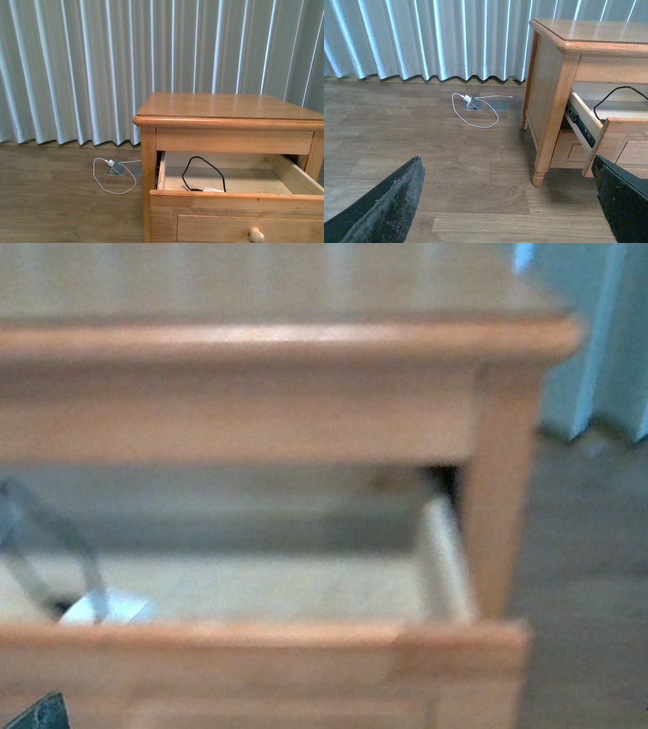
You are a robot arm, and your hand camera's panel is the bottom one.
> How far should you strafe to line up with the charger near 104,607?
That's 135 millimeters left.
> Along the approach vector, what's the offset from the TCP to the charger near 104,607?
Around 323 millimeters forward.
